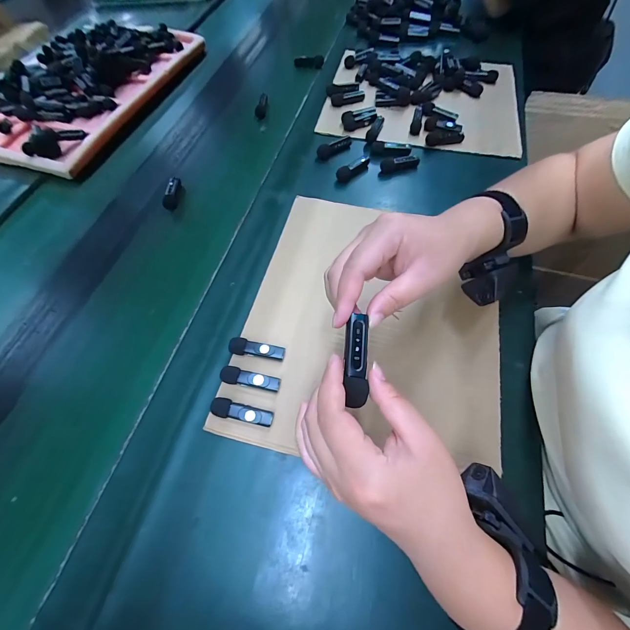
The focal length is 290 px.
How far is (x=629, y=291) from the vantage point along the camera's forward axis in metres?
0.21

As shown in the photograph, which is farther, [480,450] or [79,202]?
[79,202]

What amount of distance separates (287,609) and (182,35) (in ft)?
3.41

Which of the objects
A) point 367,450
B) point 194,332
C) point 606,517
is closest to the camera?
point 367,450

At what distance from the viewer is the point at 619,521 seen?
7.43 inches

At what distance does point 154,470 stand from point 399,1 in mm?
1037

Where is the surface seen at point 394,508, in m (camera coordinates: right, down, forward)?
(0.043, 0.103, 0.156)

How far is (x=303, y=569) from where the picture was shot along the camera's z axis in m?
0.26

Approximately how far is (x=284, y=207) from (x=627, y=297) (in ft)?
1.30

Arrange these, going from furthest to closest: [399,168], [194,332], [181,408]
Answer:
[399,168] → [194,332] → [181,408]

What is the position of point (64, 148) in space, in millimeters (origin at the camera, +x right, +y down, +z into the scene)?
(-445, -296, 521)

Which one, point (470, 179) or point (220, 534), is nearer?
point (220, 534)

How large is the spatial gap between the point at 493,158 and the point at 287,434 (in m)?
0.53

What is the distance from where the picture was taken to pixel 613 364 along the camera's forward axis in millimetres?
210

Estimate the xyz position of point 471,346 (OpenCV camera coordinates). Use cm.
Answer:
(18.4, 3.8, 34.5)

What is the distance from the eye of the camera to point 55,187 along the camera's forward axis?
0.53m

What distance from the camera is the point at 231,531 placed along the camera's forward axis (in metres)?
0.27

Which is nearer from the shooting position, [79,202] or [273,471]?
[273,471]

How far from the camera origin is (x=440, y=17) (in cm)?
65.9

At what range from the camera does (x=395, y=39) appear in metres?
0.65

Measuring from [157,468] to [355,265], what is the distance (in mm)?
283

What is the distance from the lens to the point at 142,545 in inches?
10.67

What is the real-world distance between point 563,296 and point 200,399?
72.4 centimetres
